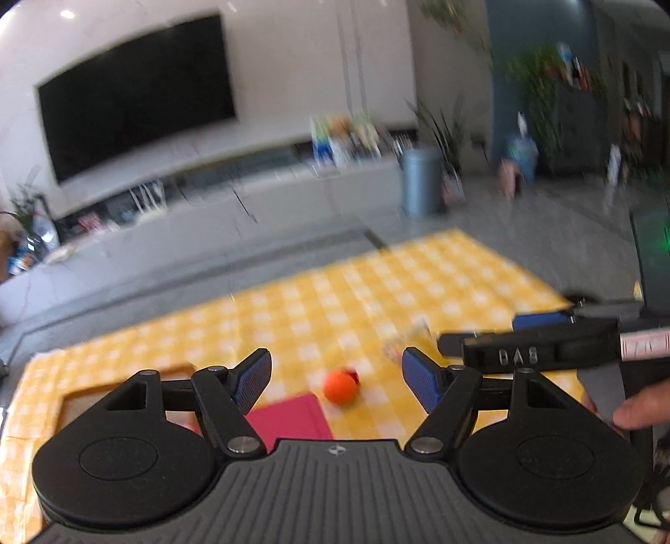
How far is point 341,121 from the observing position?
1632mm

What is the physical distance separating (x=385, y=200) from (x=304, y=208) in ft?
1.580

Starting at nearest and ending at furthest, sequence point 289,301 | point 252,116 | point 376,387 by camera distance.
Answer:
1. point 376,387
2. point 289,301
3. point 252,116

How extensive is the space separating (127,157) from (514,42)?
2.815 metres

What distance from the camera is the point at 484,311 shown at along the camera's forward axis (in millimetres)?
439

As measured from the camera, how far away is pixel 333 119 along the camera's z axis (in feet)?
5.379

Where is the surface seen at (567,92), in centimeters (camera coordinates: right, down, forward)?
(186.9, -153.3, 166.8)

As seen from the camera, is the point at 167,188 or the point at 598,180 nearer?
the point at 167,188

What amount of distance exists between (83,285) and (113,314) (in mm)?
427

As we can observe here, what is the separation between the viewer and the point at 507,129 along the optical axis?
203.3 cm

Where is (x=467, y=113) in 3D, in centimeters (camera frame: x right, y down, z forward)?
(93.9, -121.2, 190.0)

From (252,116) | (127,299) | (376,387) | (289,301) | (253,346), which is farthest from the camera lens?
(252,116)

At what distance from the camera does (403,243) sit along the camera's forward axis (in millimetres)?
1451

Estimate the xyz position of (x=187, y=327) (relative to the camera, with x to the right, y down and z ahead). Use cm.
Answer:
(-25.3, 7.9, 48.6)

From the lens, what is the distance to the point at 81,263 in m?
1.301

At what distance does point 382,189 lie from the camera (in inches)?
68.04

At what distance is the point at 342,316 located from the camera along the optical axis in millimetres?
473

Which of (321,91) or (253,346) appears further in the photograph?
(321,91)

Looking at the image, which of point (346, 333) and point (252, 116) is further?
point (252, 116)

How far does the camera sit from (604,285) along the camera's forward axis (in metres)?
1.026

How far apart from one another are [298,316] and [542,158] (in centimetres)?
262.3

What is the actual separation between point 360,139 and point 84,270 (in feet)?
5.749

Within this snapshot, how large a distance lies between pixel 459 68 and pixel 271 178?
5.000 ft
